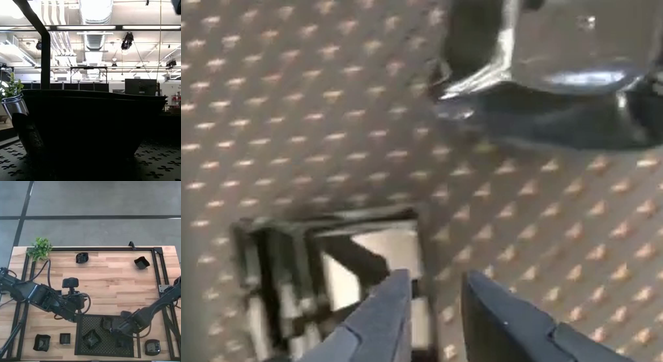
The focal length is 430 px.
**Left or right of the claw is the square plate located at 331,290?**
Left.

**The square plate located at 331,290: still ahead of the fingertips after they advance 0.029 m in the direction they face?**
Yes.

